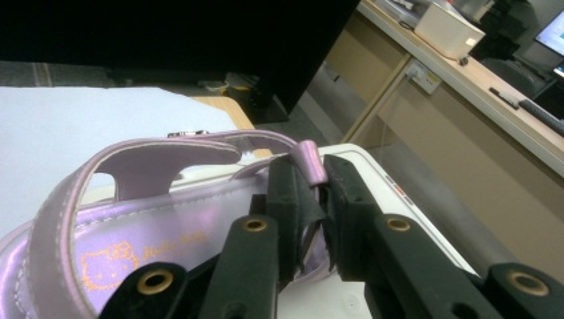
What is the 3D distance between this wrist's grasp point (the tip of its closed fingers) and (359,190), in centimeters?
3.1

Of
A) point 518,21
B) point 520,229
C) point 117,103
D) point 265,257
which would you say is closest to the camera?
point 265,257

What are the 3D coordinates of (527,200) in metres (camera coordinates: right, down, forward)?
(0.978, 0.157, 1.136)

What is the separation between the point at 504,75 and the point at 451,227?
3.790 ft

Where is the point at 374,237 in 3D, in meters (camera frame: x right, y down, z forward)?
(0.023, 0.019, 0.070)

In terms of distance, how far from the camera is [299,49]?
1346mm

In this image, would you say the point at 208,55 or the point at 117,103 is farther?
the point at 208,55

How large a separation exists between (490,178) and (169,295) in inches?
58.62

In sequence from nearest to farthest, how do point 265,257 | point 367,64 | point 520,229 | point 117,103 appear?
1. point 265,257
2. point 117,103
3. point 520,229
4. point 367,64

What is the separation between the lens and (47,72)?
3.731ft

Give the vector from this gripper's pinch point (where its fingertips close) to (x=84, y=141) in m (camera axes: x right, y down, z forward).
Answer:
(-0.264, -0.033, 0.260)

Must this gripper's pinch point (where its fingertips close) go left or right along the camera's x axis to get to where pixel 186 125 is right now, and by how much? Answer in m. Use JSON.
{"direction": "left", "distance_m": 0.161}

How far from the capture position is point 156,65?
4.210ft

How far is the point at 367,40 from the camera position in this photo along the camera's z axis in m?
1.558

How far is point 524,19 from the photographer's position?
365.2cm

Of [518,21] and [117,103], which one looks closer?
[117,103]

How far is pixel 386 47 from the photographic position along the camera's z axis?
1.479 m

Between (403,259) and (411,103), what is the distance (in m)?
1.538

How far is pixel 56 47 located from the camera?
1.040m

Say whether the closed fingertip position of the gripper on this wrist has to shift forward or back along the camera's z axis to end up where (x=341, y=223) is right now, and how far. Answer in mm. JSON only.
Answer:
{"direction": "back", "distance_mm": 32}

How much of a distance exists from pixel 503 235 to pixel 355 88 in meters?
1.018

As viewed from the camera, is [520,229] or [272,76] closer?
[520,229]

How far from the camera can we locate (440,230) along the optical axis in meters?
1.698

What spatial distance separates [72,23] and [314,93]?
4.975ft

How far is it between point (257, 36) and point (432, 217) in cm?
145.0

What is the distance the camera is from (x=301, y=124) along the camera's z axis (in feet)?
6.015

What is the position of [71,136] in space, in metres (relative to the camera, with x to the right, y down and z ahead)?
(-0.271, -0.031, 0.370)
